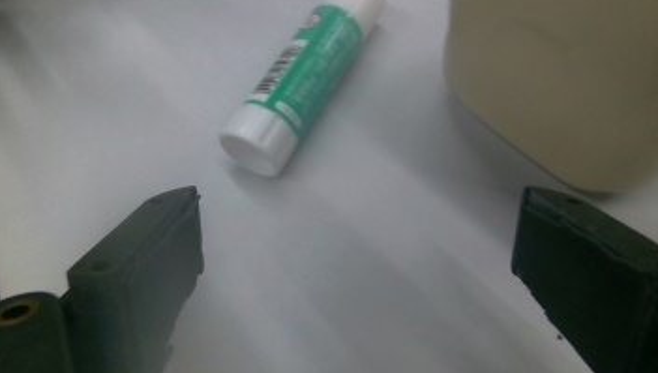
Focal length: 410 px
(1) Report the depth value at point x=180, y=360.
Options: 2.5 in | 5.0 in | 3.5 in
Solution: 5.0 in
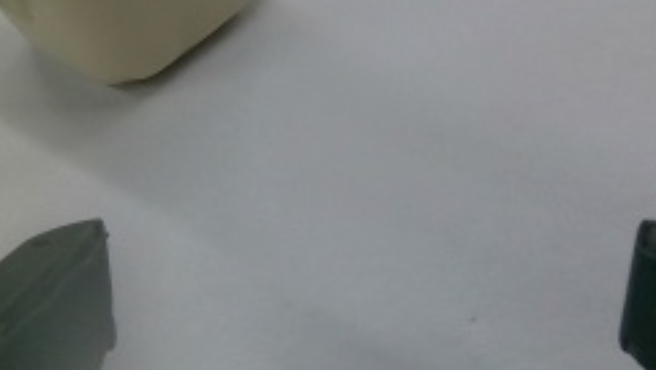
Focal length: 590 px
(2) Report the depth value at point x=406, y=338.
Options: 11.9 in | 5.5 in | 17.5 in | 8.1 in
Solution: 5.5 in
